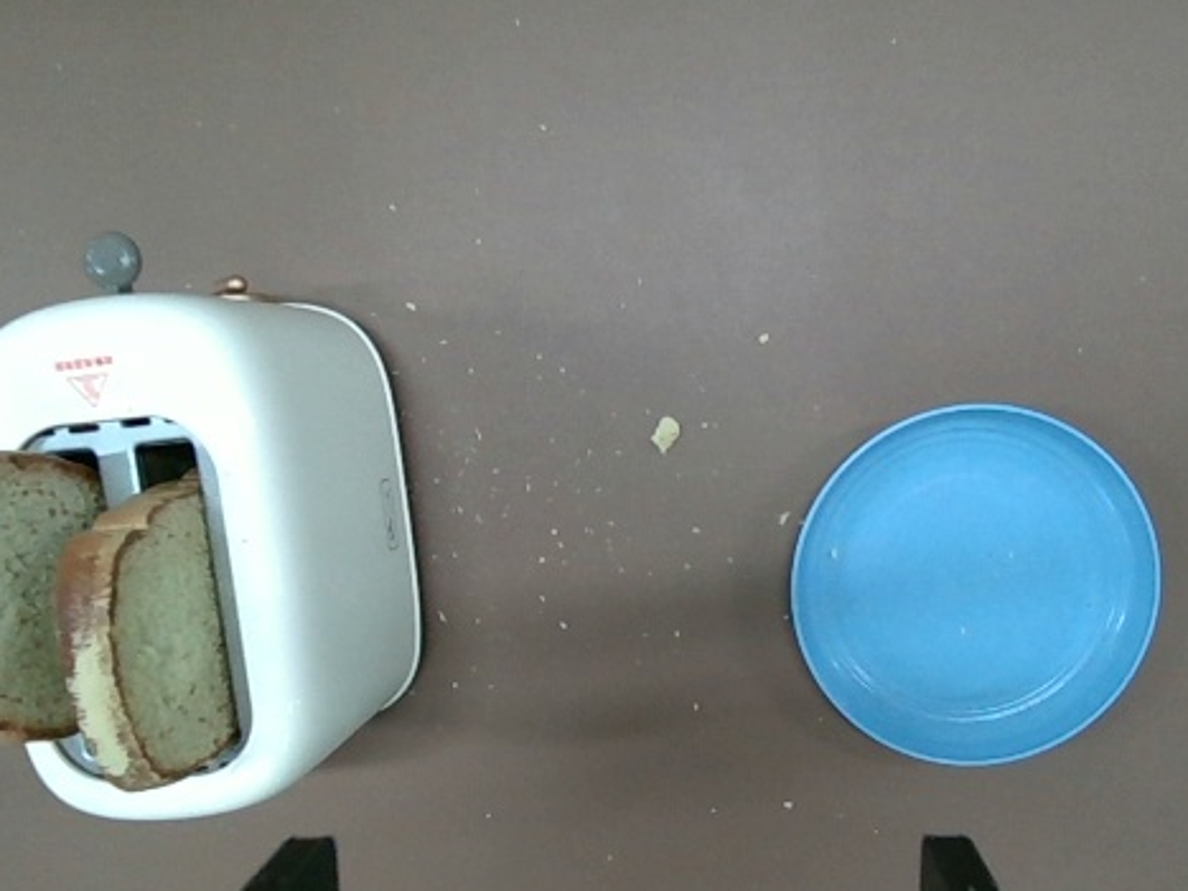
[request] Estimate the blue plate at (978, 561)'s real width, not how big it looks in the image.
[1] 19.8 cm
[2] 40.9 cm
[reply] [1]
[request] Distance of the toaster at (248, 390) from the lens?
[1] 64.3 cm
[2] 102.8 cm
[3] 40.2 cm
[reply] [3]
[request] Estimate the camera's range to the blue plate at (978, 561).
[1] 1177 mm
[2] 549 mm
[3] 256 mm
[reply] [2]
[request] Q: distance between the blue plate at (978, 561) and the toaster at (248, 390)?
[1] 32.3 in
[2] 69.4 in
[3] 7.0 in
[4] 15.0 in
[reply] [4]
